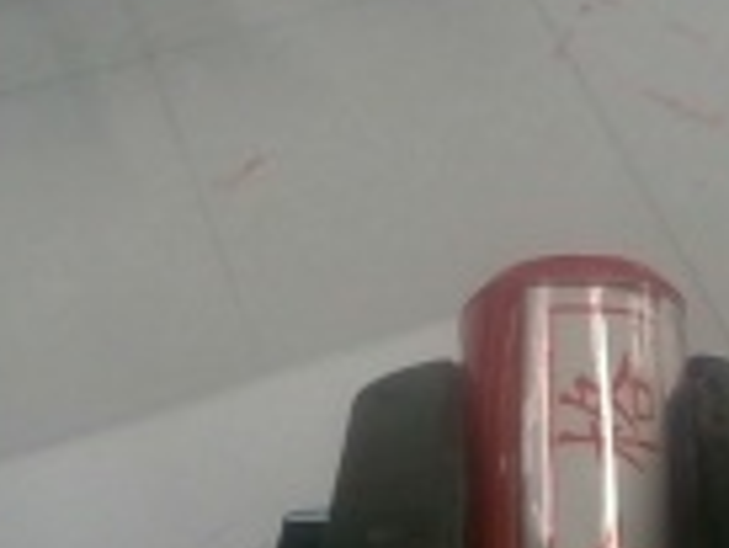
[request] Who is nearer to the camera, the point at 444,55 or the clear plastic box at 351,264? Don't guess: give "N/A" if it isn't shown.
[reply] N/A
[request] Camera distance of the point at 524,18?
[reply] 28.2 cm
